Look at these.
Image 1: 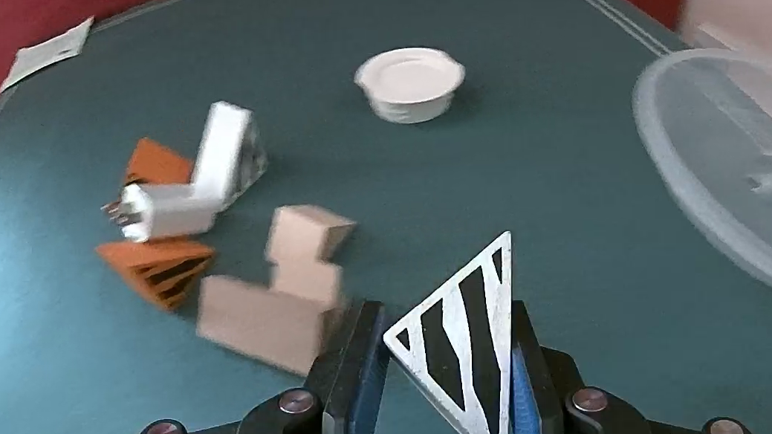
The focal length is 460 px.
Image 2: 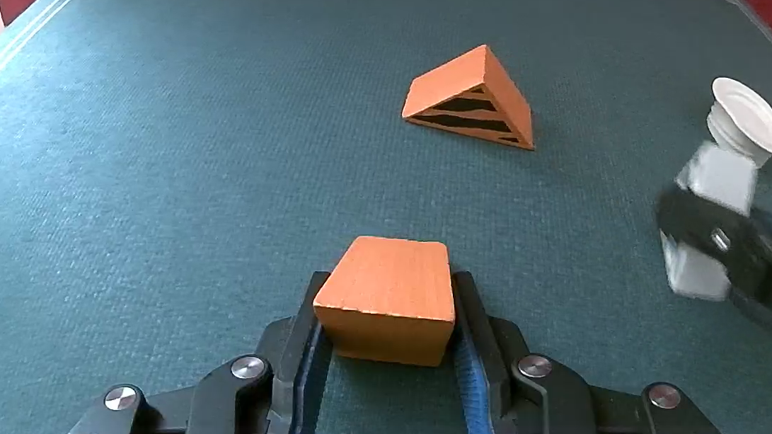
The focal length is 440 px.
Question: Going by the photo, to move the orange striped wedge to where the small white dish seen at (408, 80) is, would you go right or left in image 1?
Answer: right

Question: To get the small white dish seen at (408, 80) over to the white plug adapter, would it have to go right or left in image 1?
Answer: left

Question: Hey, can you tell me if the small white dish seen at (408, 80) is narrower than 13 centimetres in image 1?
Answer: yes

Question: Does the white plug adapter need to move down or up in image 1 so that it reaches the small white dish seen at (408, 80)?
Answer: up

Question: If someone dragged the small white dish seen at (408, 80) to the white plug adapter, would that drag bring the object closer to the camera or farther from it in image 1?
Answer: closer

